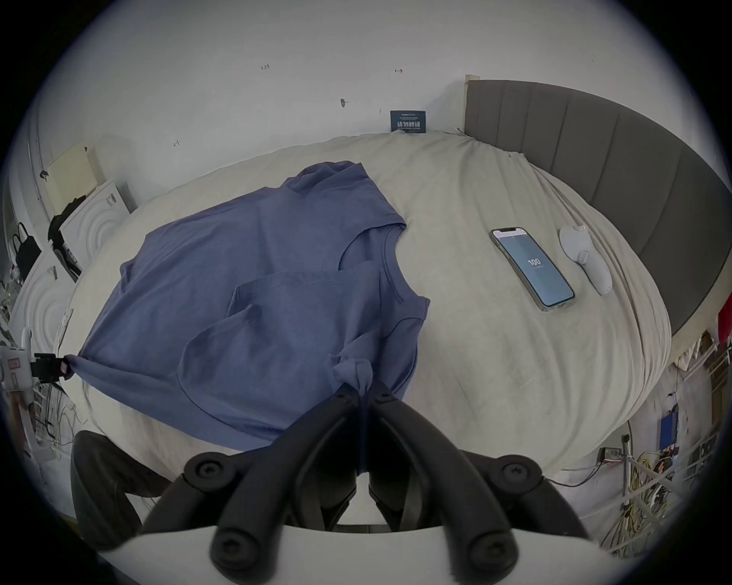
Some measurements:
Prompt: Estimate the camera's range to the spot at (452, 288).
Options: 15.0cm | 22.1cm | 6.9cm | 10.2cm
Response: 22.1cm

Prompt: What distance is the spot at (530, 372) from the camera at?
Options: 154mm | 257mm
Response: 154mm

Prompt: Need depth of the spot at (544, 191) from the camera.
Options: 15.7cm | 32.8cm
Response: 32.8cm

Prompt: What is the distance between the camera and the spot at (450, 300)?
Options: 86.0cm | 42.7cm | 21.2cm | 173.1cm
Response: 21.2cm

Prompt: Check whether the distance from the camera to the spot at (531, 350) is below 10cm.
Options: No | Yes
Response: No

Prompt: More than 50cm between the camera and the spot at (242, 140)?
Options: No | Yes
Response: Yes

